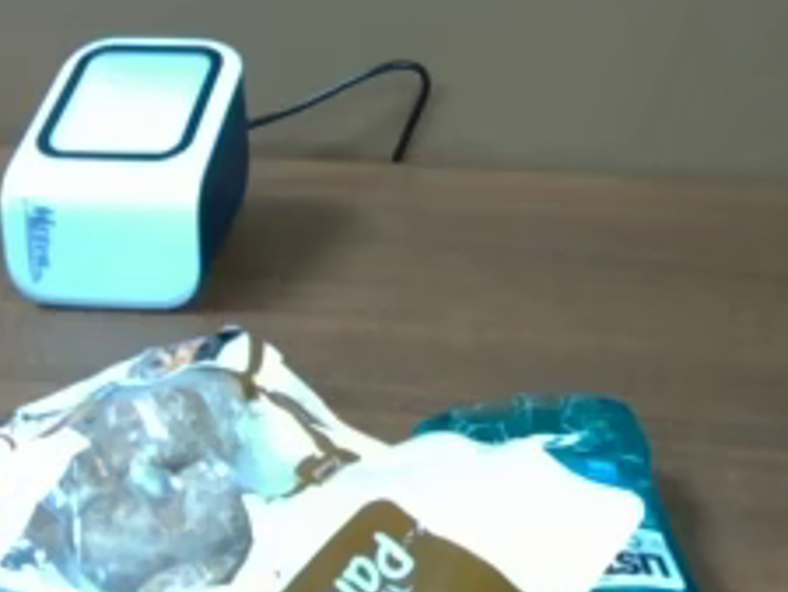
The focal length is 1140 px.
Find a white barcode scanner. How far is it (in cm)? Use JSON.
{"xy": [127, 173], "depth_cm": 48.4}
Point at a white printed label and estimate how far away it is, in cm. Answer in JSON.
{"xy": [639, 572], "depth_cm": 30.3}
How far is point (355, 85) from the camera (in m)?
0.626
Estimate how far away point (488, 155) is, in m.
0.635
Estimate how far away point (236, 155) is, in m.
0.539
